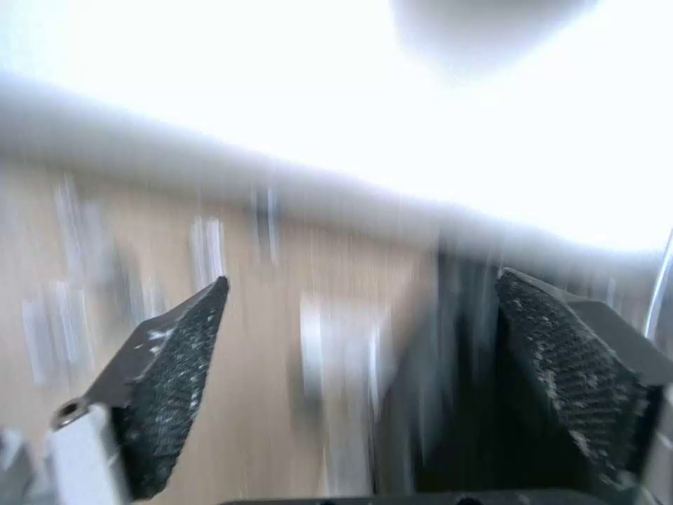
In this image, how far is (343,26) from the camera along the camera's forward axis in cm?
28.1

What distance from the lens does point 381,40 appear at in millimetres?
289
